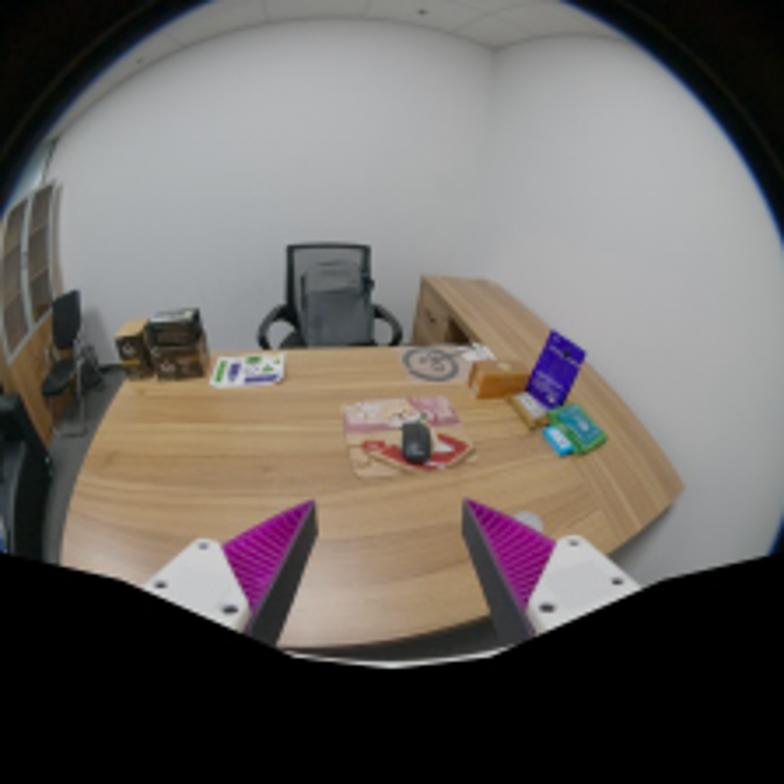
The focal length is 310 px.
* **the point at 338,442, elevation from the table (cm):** 0.0
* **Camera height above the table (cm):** 46.2
